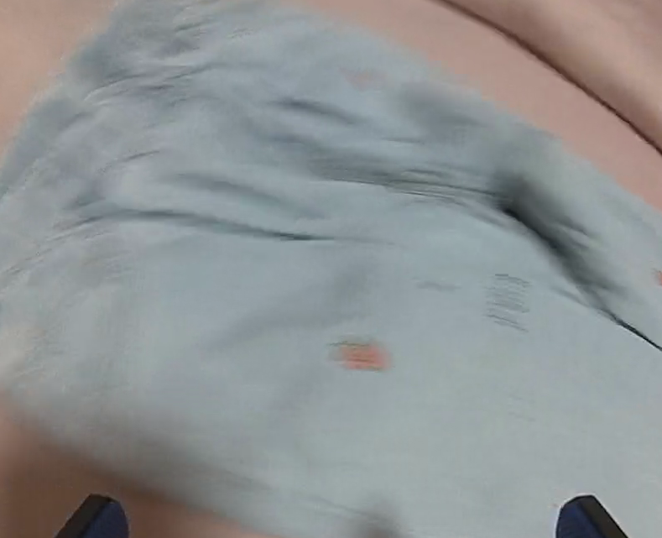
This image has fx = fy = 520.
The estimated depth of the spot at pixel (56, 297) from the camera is 17.4 cm.
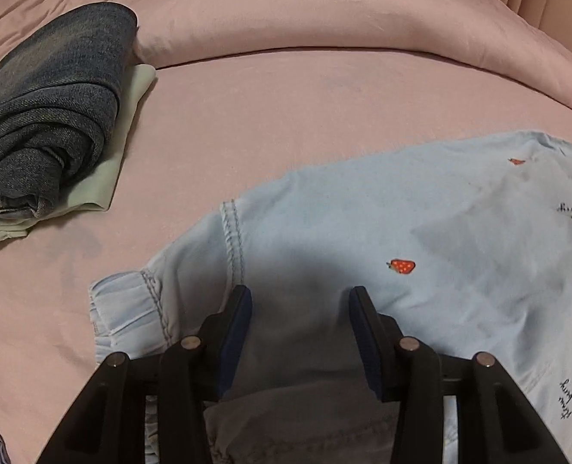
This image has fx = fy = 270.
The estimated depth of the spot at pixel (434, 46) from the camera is 22.1 cm.
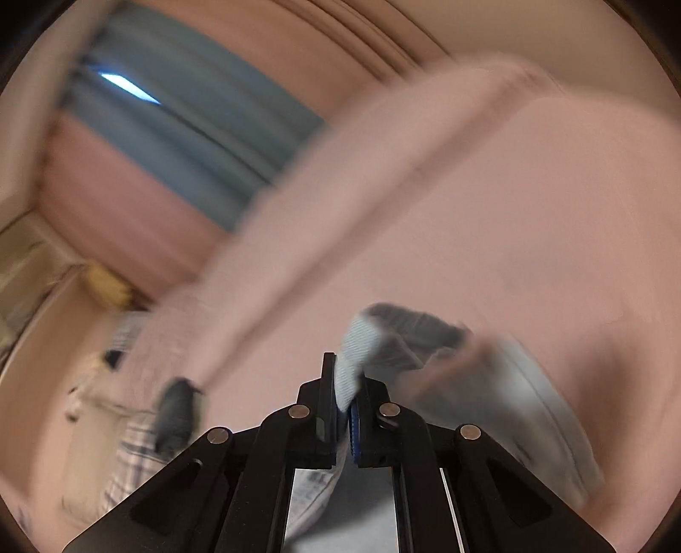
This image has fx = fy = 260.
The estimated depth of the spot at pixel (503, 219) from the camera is 23.1 cm.
